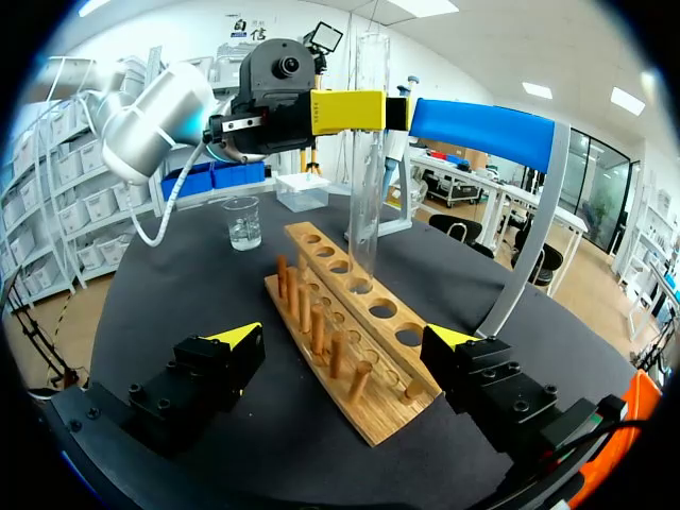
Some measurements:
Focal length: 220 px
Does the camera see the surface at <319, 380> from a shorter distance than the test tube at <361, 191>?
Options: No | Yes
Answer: No
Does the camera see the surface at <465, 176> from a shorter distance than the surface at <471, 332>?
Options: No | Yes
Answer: No
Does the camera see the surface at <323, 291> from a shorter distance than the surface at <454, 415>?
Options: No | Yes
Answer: No
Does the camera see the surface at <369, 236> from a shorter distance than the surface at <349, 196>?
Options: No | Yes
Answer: Yes
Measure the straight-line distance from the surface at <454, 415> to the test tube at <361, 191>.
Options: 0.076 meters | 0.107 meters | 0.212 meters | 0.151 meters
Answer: 0.212 meters
